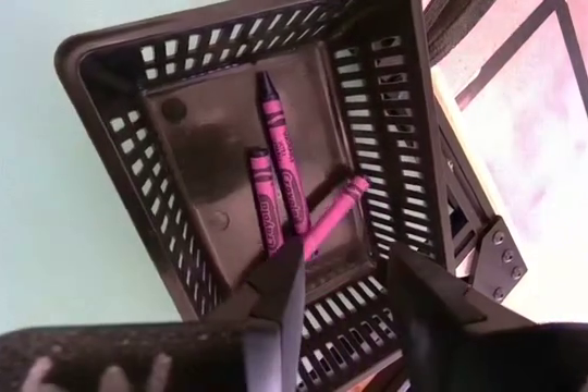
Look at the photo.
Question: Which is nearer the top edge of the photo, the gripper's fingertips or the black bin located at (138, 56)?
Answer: The black bin located at (138, 56) is closer to the top edge than the gripper's fingertips.

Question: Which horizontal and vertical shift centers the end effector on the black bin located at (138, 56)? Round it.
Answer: The end effector points straight at the black bin after shifting 6 cm to the left and 6 cm up.

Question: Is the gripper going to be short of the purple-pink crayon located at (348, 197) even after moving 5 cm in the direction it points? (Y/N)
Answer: Y

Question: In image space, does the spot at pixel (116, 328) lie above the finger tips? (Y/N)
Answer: N.

